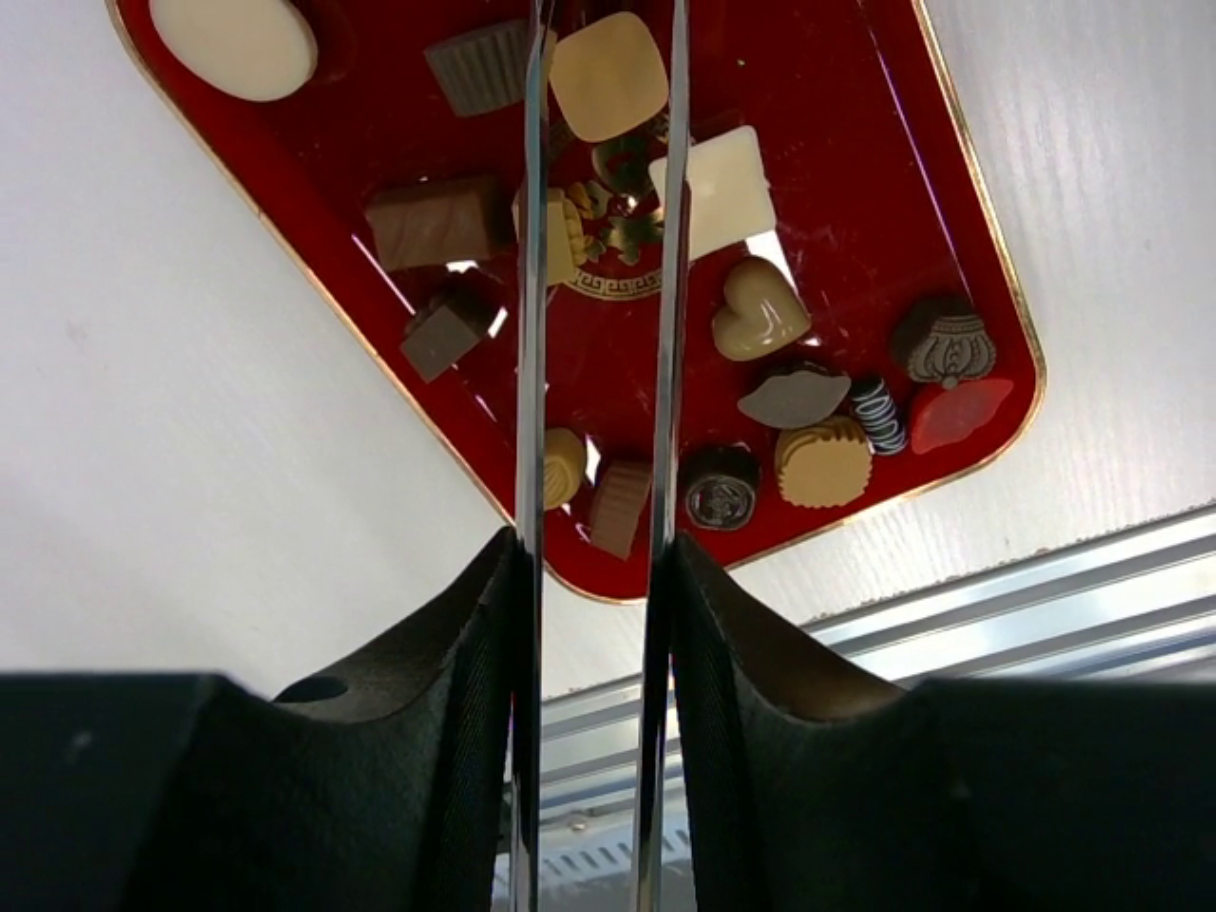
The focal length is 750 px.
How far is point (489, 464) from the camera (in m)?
0.245
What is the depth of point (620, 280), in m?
0.221
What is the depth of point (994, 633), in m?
0.290
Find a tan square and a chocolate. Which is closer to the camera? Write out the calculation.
Tan square: pixel (610, 75), depth ~ 18.3 cm
Chocolate: pixel (719, 475), depth ~ 24.0 cm
Compare the depths: 18.3 < 24.0
Answer: tan square
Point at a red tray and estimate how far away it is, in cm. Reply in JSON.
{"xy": [842, 90], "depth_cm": 19.1}
